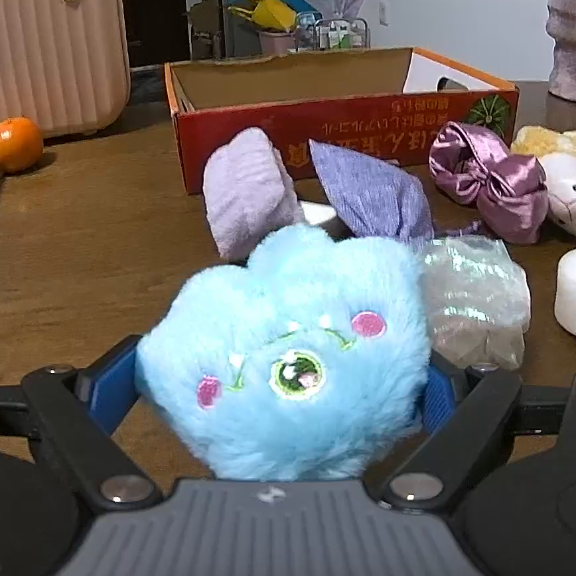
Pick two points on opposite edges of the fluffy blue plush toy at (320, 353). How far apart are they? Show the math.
True size: about 7.8 cm
Edges: (137, 353), (429, 353)
Apparent size = 429 - 137 = 292 px
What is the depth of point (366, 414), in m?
0.111
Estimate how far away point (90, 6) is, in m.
0.481
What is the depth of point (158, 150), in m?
0.506
